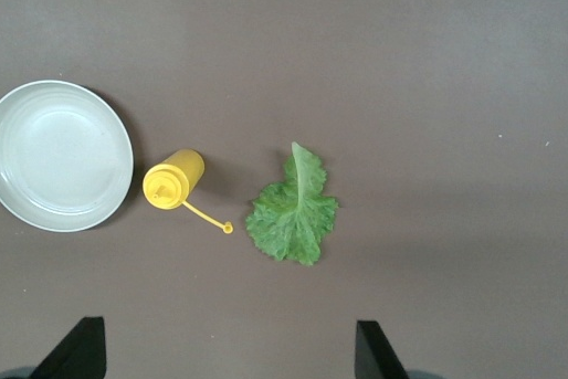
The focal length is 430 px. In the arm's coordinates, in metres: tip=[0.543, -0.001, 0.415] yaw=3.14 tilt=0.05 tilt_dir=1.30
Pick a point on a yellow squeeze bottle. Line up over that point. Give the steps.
Yellow squeeze bottle: at (169, 182)
Going straight down, the gripper lands at: (255, 167)
Gap right in the picture ≈ -0.082 m
Gap up in the picture ≈ 0.008 m (as if seen from straight overhead; perspective puts the point's pixel below the landing spot)
Picture right, in the arm's axes = (cos(yaw), sin(yaw)) = (cos(3.14), sin(3.14)) = (-1.000, 0.002)
Picture up, in the arm's axes = (-sin(yaw), cos(yaw)) = (-0.002, -1.000)
Move = gap right * picture right + gap up * picture up = -0.082 * (-1.000, 0.002) + 0.008 * (-0.002, -1.000) = (0.082, -0.008) m
Goal = tip + move = (0.543, -0.001) + (0.082, -0.008) = (0.625, -0.009) m
Distance to move = sqrt(0.082^2 + (-0.008)^2) = 0.082 m
Lined up before the move (within 0.02 m)? 0.082 >= 0.02, so no
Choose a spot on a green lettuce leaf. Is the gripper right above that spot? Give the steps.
Green lettuce leaf: at (287, 224)
Going straight down, the gripper lands at: (255, 167)
Gap right in the picture ≈ 0.043 m
Gap up in the picture ≈ -0.076 m
Picture right, in the arm's axes = (cos(yaw), sin(yaw)) = (cos(3.14), sin(3.14)) = (-1.000, 0.002)
Picture up, in the arm's axes = (-sin(yaw), cos(yaw)) = (-0.002, -1.000)
Move = gap right * picture right + gap up * picture up = 0.043 * (-1.000, 0.002) + (-0.076) * (-0.002, -1.000) = (-0.043, 0.076) m
Goal = tip + move = (0.543, -0.001) + (-0.043, 0.076) = (0.500, 0.075) m
Distance to move = sqrt((-0.043)^2 + 0.076^2) = 0.087 m
Lined up (within 0.02 m)? 0.087 >= 0.02, so no
